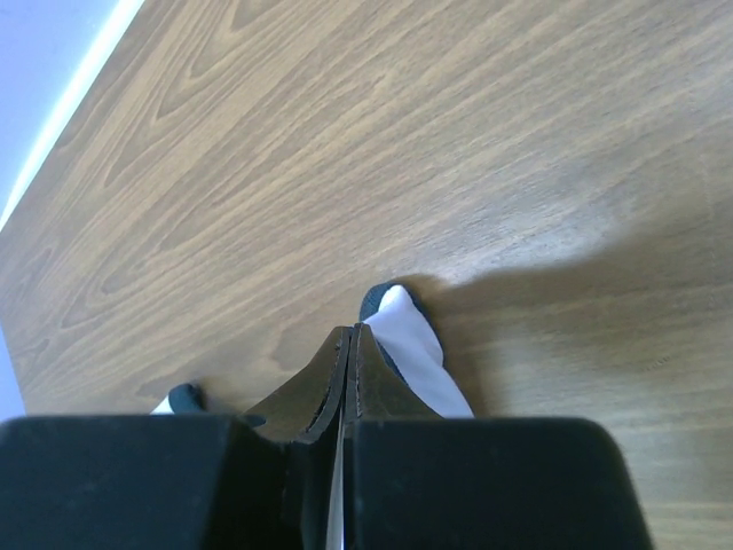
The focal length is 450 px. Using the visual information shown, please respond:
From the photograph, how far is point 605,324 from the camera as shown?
14.7 centimetres

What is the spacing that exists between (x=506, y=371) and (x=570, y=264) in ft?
0.155

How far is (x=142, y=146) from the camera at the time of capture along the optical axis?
0.308 metres

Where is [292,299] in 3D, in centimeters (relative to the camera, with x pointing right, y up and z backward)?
(-4.0, -1.1, -23.8)

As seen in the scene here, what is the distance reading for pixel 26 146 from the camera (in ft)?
1.365

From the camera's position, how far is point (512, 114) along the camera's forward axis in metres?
0.155

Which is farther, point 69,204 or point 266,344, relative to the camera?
point 69,204

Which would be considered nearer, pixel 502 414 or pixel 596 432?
pixel 596 432

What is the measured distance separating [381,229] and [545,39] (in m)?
0.092

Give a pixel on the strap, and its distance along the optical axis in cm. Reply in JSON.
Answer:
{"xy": [412, 332], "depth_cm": 17.0}

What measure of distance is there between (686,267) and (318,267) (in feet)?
0.489

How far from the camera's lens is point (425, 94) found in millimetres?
174

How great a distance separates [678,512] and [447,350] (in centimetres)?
9.1

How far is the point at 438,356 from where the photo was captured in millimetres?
179

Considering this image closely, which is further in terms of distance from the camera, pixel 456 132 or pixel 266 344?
pixel 266 344

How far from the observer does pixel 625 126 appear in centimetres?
13.5

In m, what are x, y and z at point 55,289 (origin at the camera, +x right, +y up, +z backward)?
(-0.318, -0.011, -0.455)

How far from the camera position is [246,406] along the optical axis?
279 mm
